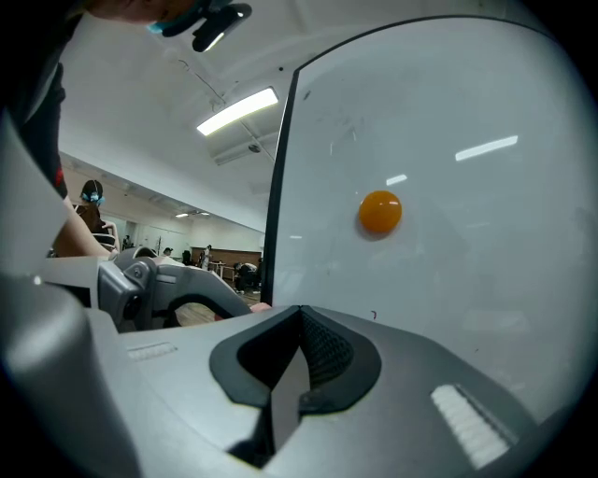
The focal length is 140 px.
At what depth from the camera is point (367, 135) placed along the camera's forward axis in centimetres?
11.0

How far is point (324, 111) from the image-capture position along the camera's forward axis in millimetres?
151

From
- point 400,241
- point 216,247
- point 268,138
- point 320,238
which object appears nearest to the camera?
point 400,241

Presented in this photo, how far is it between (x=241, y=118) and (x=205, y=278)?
6.886ft

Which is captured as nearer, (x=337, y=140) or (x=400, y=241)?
(x=400, y=241)

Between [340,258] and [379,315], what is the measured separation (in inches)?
2.10

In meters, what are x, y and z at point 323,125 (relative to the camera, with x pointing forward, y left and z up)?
(0.148, -0.031, 0.140)

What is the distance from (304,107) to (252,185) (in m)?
4.570

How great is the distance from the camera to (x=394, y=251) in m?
0.087

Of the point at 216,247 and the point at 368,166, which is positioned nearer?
the point at 368,166

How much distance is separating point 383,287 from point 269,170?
3.970m

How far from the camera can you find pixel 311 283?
0.420 feet

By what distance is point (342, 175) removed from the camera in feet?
0.404

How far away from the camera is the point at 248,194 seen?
4.255 meters

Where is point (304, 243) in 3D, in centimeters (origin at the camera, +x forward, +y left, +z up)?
(14.1, -0.5, -0.6)

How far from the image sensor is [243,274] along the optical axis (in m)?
4.564

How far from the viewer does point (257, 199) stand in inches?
184.16
